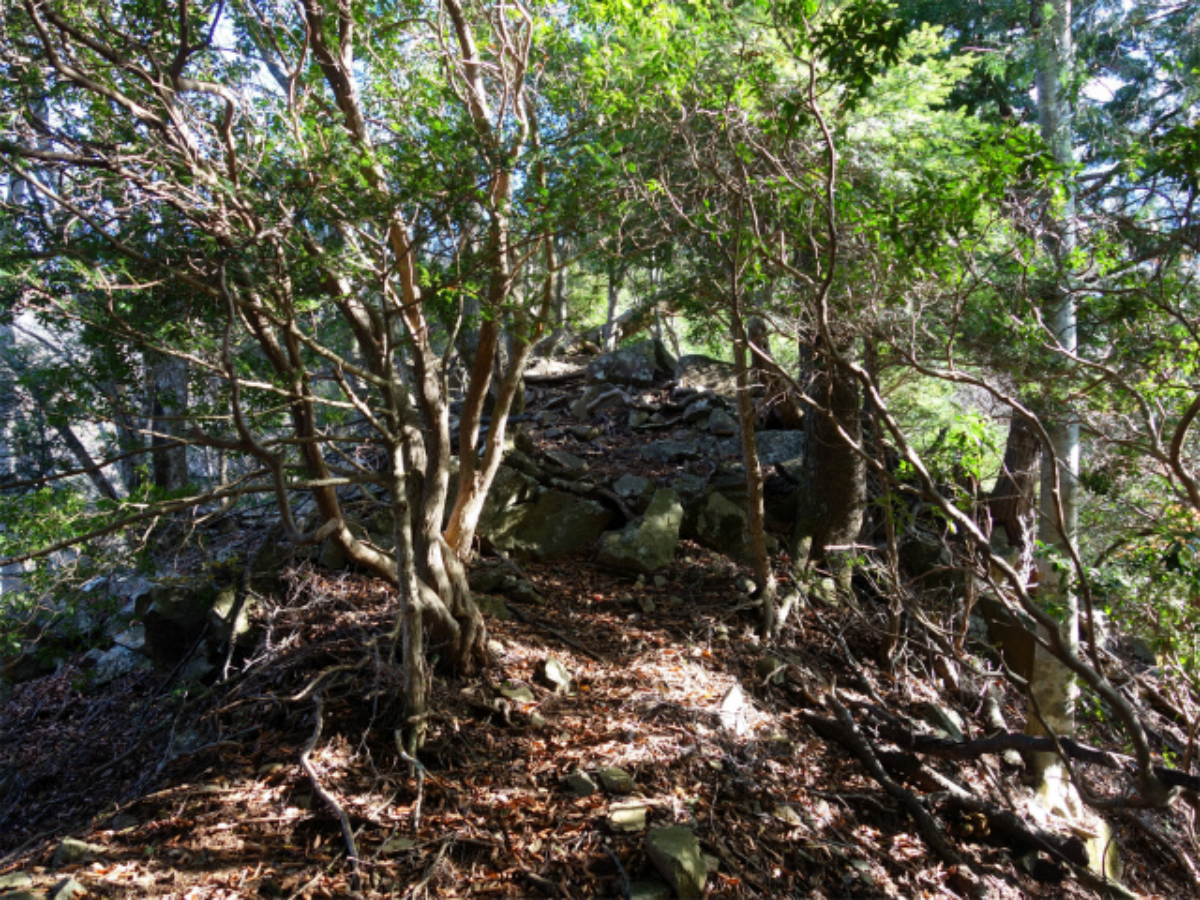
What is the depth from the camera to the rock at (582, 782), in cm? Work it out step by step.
Edges: (563, 784), (597, 784)
Real size across the line of sight ≈ 19.7 cm
Size in pixels = 597 − 563 = 34 px
Focal length ≈ 690 px
Distance = focal length × real size / size in pixels = 690 × 19.7 / 34 = 399.8 cm
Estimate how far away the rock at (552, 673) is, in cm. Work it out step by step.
Edges: (535, 665), (571, 684)
Real size across the line of sight ≈ 30.0 cm
Size in pixels = √((571 − 535)² + (684 − 665)²) = 41 px
Distance = focal length × real size / size in pixels = 690 × 30.0 / 41 = 504.9 cm
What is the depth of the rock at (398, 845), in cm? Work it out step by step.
Edges: (380, 846), (416, 844)
Real size across the line of sight ≈ 18.5 cm
Size in pixels = √((416 − 380)² + (846 − 844)²) = 36 px
Distance = focal length × real size / size in pixels = 690 × 18.5 / 36 = 354.6 cm
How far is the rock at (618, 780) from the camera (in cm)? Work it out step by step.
Edges: (597, 780), (633, 780)
Real size across the line of sight ≈ 21.2 cm
Size in pixels = 633 − 597 = 36 px
Distance = focal length × real size / size in pixels = 690 × 21.2 / 36 = 406.3 cm
